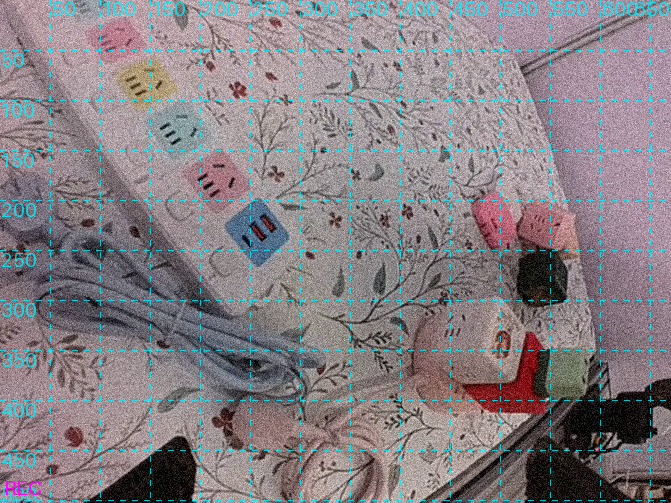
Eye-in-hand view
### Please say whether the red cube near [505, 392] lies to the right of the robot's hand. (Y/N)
Y

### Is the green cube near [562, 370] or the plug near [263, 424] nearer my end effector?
the plug

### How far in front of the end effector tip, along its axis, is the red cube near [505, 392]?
approx. 0.172 meters

